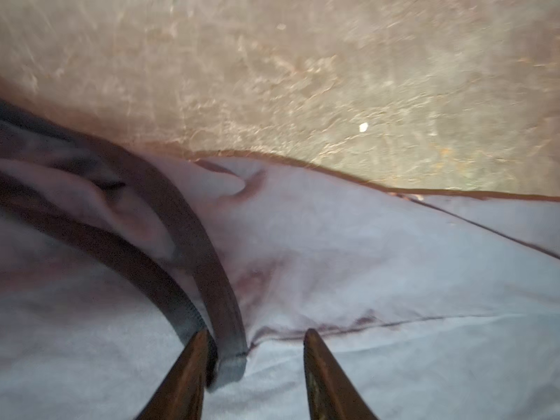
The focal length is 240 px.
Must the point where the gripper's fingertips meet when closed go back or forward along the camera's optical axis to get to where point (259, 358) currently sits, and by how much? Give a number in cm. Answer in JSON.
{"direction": "forward", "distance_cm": 5.7}

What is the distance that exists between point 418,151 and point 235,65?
17.7 centimetres

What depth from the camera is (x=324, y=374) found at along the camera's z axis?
7.2cm

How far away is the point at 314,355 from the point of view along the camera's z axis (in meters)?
0.080

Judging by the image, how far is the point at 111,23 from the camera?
13.5 centimetres

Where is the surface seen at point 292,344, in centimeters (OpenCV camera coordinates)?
(0.8, 8.4, 16.0)

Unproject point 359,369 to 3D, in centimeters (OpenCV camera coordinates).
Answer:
(5.8, 11.1, 18.4)

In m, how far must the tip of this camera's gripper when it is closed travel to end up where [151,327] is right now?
0.076

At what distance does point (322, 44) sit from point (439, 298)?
0.738 feet

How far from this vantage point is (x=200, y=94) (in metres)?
0.154

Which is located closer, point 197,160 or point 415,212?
point 197,160

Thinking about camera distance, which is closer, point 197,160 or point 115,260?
point 115,260

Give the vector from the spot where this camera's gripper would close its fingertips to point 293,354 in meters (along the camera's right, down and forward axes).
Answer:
(0.019, 0.041, 0.068)

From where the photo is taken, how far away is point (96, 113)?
0.128 meters

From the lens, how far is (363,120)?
0.685ft

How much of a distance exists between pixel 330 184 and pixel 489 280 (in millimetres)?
193

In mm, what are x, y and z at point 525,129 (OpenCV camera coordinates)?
(280, -87, 303)

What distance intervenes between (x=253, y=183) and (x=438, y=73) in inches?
8.90

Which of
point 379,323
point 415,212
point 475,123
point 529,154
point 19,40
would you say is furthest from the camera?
point 529,154

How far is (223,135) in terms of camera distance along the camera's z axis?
0.158 meters

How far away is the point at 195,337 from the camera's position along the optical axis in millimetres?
84

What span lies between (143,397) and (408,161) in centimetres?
25.7

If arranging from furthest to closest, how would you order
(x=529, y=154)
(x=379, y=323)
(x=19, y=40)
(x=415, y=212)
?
(x=529, y=154)
(x=415, y=212)
(x=379, y=323)
(x=19, y=40)

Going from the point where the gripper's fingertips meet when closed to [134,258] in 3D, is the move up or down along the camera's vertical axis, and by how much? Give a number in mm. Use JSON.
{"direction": "up", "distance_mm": 25}

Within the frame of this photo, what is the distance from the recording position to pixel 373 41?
0.221m

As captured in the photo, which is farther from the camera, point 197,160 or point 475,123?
point 475,123
